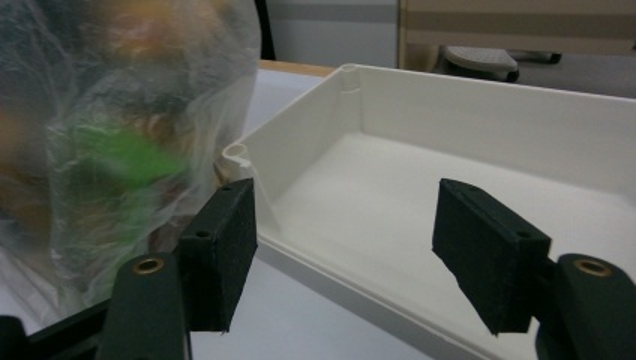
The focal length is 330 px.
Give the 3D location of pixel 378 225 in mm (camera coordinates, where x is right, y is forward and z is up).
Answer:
(53, 279, -38)

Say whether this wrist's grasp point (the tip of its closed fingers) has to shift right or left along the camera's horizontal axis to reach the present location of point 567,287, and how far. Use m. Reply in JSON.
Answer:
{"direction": "right", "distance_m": 0.039}

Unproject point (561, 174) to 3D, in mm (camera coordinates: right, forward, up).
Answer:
(219, 289, 5)

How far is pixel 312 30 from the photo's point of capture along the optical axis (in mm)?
1591

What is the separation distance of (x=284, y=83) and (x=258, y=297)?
0.394 metres

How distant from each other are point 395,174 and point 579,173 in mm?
157

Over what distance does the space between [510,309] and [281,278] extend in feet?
0.648

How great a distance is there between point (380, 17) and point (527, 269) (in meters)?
1.539

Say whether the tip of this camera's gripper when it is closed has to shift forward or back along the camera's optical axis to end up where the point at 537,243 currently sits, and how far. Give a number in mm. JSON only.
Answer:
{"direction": "back", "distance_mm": 44}

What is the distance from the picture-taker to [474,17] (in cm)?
125.3

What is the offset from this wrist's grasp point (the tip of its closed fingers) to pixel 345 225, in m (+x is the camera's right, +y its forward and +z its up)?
(0.016, 0.171, -0.031)

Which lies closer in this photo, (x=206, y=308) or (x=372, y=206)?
(x=206, y=308)

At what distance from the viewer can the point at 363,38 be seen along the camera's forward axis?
58.74 inches

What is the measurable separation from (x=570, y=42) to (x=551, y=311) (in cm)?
145.9

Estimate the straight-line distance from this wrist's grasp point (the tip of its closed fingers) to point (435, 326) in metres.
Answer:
0.120

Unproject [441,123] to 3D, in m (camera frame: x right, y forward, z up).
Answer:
(0.128, 0.332, 0.058)

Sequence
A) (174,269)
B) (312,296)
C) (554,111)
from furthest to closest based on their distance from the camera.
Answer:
1. (554,111)
2. (312,296)
3. (174,269)

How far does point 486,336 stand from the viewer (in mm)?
199

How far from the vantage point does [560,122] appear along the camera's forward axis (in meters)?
0.274

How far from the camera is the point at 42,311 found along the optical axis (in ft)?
0.804

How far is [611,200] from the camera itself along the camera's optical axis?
268 mm

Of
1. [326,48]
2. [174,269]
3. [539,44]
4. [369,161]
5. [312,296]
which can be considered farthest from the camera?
[326,48]

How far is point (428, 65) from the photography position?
1803 mm

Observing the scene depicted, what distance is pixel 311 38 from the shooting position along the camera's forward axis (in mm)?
1617

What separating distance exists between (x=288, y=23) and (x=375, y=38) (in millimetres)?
455

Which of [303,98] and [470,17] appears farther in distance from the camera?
[470,17]

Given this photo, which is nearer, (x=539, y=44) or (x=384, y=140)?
(x=384, y=140)
